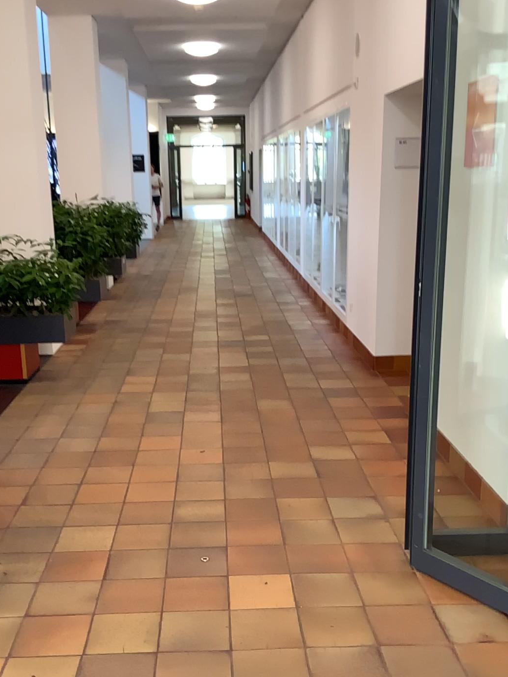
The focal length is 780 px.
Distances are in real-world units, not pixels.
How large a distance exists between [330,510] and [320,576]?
0.62 meters

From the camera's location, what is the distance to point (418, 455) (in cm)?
317

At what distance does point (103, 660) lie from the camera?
255cm

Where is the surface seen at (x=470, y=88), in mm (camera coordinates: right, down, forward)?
(1042, -1203, 3841)

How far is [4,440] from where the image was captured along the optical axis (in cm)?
459

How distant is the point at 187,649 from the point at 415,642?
776mm

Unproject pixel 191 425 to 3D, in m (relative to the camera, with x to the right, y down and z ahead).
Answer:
(-0.39, 0.54, 4.82)

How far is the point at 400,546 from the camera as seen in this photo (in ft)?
10.8

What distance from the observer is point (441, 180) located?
3118mm

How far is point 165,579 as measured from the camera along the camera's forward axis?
306 centimetres

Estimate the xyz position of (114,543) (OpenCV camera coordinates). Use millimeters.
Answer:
(-606, 891, 3353)

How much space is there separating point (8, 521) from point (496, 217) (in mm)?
2736

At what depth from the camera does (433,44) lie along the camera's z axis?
9.40 feet

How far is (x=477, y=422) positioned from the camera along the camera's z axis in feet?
13.2

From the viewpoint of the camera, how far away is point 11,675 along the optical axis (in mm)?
2470
